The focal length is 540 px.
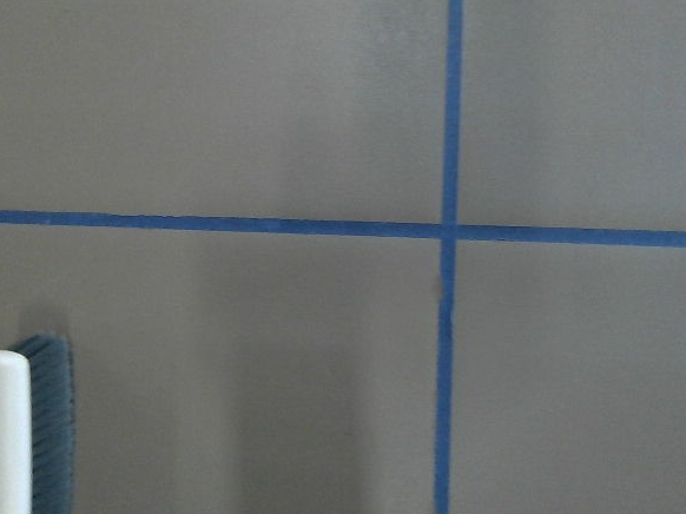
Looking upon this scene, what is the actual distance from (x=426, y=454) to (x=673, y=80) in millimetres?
293

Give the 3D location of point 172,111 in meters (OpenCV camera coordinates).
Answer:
(-0.123, -0.106, 0.393)

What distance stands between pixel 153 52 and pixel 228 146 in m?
0.091

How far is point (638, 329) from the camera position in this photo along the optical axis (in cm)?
35.1

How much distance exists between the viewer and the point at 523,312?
1.179ft

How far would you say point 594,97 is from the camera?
360 millimetres

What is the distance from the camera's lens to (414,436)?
0.364 m

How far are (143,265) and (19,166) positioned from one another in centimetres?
12.5

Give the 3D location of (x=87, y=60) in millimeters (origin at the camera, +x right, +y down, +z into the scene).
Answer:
(-190, -146, 402)

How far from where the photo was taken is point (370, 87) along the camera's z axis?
377 mm

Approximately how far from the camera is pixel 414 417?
36.5 centimetres

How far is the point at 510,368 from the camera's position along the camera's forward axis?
1.178 feet

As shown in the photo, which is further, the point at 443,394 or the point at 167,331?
the point at 167,331

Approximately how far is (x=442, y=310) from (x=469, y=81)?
15.5 cm

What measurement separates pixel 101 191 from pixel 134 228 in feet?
0.124

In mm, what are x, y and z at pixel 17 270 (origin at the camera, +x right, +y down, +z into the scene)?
(-243, 10, 403)

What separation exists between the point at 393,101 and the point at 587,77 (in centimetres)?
12.8

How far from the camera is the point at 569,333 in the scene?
0.356 meters

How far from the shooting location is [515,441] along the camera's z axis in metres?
0.357

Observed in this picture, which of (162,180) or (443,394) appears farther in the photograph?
(162,180)
